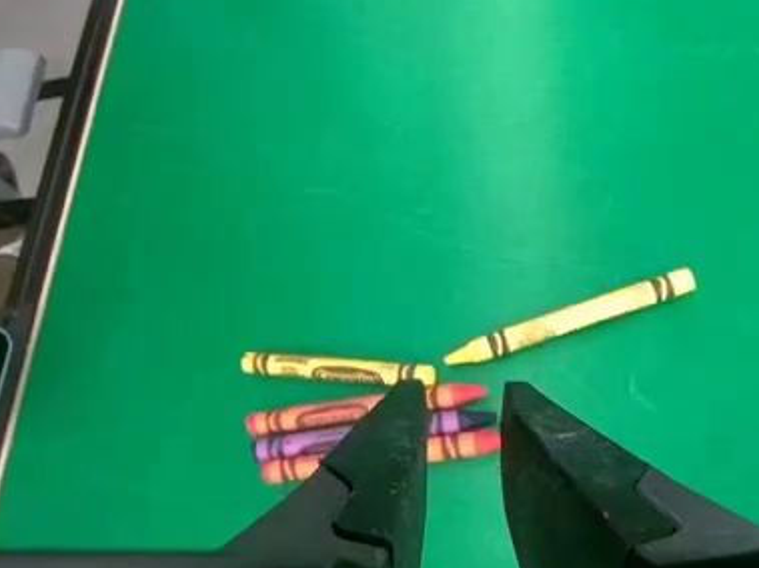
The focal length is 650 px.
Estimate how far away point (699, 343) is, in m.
0.223
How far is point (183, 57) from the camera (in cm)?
35.6
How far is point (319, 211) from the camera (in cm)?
28.8
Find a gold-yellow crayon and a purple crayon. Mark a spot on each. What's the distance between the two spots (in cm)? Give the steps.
Gold-yellow crayon: pixel (671, 285), depth: about 23.3 cm
Purple crayon: pixel (289, 445), depth: about 24.2 cm
Difference across the image: about 15.1 cm
Depth difference = 24.2 - 23.3 = 0.9 cm
Distance = sqrt(difference across the image^2 + depth difference^2) = sqrt(15.1^2 + 0.9^2) = 15.1 cm
